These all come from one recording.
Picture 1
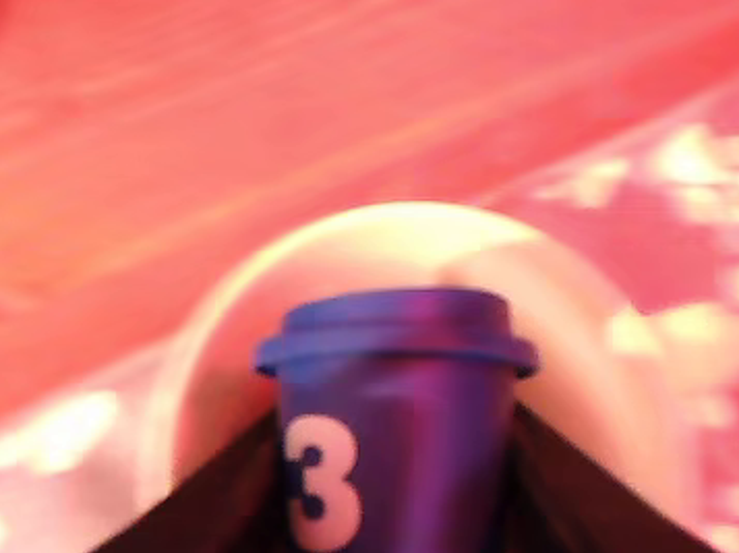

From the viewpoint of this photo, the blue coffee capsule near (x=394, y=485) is 101 mm away.
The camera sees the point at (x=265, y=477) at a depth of 107 mm.
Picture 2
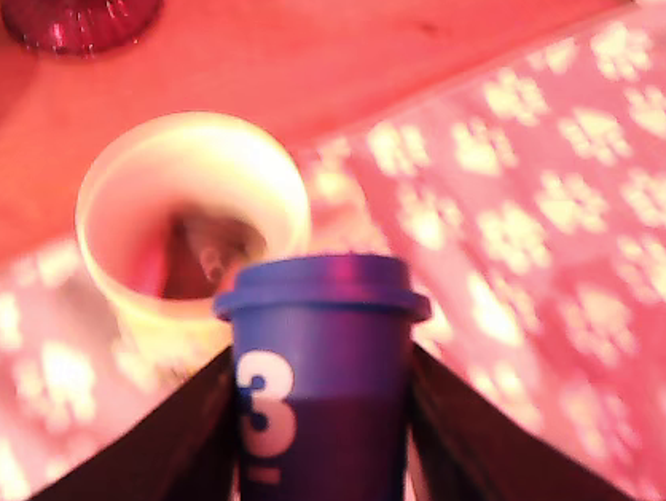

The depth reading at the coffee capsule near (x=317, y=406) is 102 mm.
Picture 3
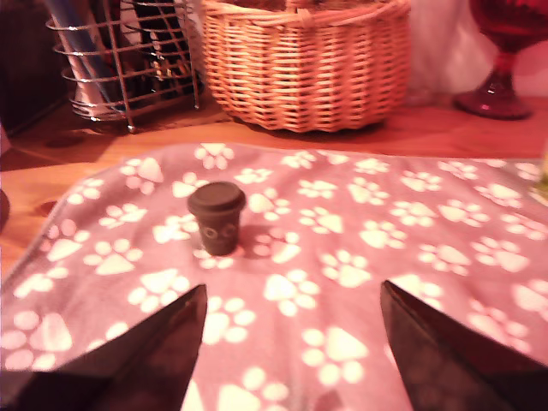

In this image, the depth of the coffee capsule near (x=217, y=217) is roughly 227 mm.
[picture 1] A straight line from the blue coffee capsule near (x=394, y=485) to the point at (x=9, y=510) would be 137 mm long.
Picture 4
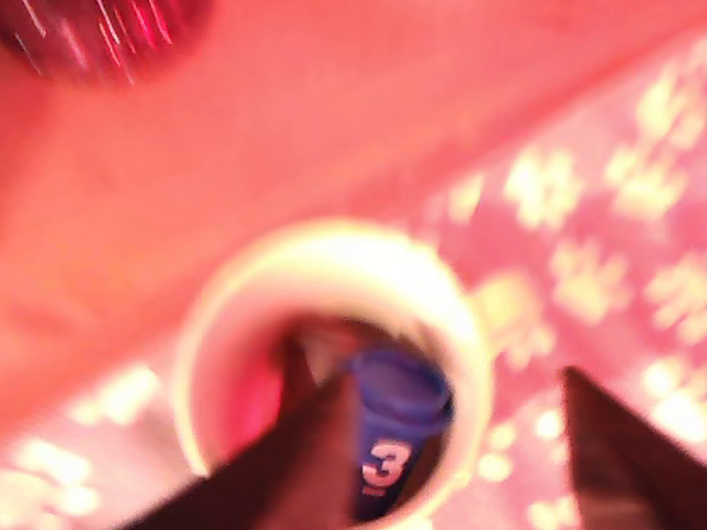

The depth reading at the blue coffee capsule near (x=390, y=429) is 231 mm.
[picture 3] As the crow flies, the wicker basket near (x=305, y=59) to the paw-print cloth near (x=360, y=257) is 193 mm.
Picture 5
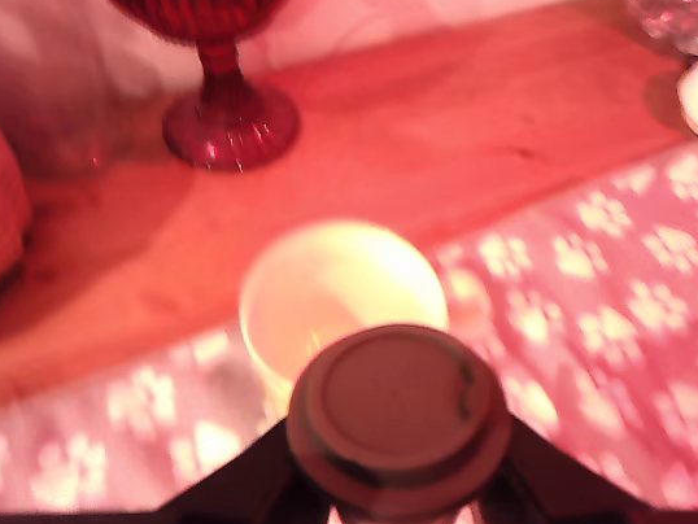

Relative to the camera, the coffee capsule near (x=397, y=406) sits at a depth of 87 mm.
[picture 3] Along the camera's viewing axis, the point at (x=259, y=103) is 386 mm out.
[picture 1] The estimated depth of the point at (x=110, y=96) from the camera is 249 mm.
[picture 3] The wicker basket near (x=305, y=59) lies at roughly 347 mm from the camera.
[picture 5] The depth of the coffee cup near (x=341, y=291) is 276 mm.
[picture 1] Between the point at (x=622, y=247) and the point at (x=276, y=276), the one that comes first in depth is the point at (x=276, y=276).
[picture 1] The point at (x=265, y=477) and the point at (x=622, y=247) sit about 156 mm from each other.
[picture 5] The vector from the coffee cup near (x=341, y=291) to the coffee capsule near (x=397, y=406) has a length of 189 mm.
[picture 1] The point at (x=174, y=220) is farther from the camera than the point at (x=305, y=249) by 85 mm.
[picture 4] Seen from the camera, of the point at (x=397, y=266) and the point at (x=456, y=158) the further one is the point at (x=456, y=158).
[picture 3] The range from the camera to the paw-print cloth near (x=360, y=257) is 252 mm.
